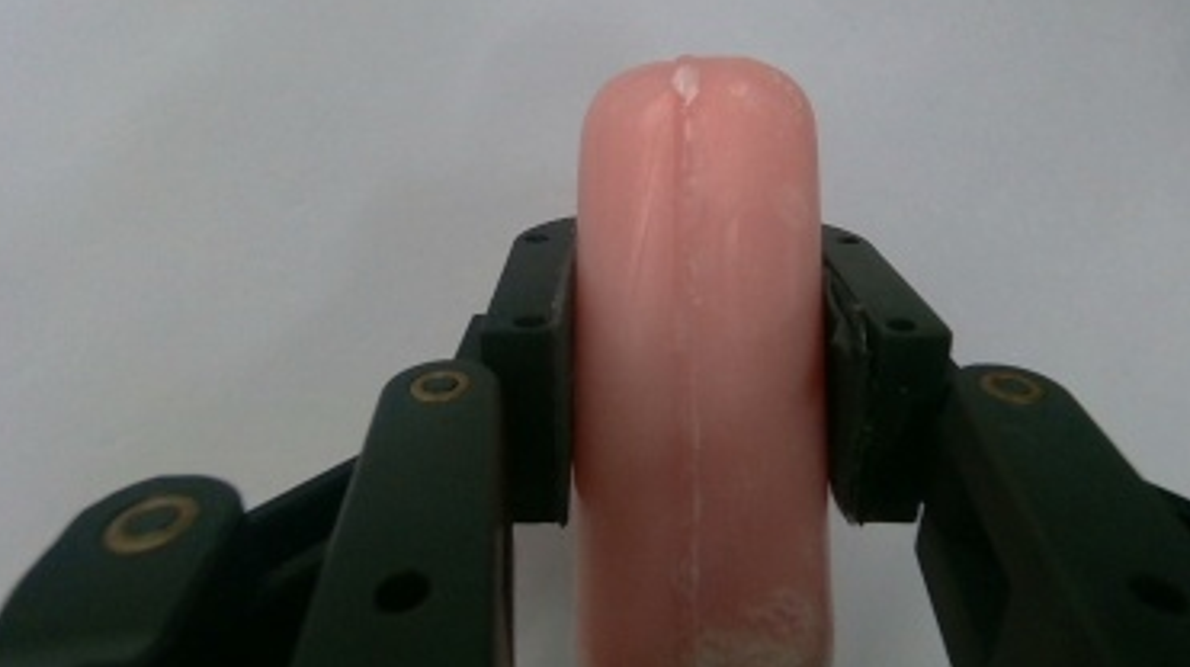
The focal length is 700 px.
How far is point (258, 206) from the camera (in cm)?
13.0
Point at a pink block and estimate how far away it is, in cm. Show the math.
Pixel: (700, 396)
Edges: (579, 372), (823, 366)
Apparent size = √((823 - 579)² + (372 - 366)²) = 244 px
Actual size ≈ 2.8 cm
Depth = focal length · actual size / apparent size = 700 · 2.8 / 244 = 8.0 cm
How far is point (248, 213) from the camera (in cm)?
12.9
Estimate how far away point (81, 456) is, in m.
0.120
